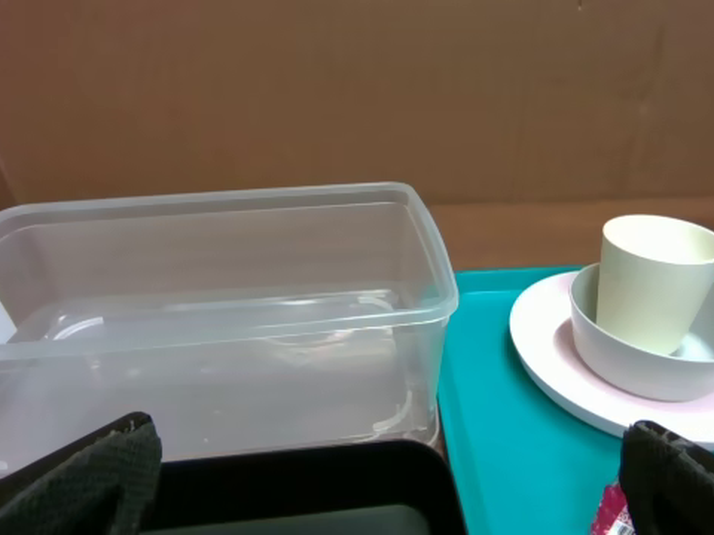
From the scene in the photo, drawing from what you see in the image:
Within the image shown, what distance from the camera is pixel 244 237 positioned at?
393mm

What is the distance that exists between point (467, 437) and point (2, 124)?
610 millimetres

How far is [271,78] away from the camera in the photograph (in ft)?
1.78

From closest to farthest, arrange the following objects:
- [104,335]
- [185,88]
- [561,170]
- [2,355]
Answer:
[2,355]
[104,335]
[185,88]
[561,170]

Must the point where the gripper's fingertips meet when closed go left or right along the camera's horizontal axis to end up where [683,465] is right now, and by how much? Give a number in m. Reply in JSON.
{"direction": "right", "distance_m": 0.046}

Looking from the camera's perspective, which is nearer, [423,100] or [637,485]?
[637,485]

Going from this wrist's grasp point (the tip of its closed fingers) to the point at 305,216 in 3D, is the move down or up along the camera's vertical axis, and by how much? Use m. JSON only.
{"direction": "up", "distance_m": 0.074}

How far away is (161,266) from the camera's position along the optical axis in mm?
407

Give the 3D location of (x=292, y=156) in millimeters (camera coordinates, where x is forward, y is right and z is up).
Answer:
(587, -76, 133)

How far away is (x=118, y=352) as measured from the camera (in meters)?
0.25

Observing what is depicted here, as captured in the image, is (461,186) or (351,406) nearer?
(351,406)

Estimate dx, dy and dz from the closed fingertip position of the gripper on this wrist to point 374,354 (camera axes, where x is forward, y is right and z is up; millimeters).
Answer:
(167, 4, -13)

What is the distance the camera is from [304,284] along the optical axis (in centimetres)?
42.3

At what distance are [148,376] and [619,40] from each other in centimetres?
56.7

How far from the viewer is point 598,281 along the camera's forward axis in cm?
34.8

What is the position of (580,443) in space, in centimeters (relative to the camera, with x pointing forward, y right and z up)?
(27.4, 13.2, -10.4)

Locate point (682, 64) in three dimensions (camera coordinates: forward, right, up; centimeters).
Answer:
(52.6, 37.5, 23.4)

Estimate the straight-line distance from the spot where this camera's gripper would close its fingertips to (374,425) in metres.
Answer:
0.21

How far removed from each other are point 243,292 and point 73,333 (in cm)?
13.6

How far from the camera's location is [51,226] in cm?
38.6

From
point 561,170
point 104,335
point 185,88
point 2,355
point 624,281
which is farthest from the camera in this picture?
point 561,170

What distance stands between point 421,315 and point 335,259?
0.18 meters

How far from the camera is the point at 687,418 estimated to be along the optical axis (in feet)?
0.90

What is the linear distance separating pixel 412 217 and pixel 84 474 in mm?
283

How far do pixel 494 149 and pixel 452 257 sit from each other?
0.584ft

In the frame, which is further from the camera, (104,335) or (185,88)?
(185,88)

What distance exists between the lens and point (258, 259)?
0.41 metres
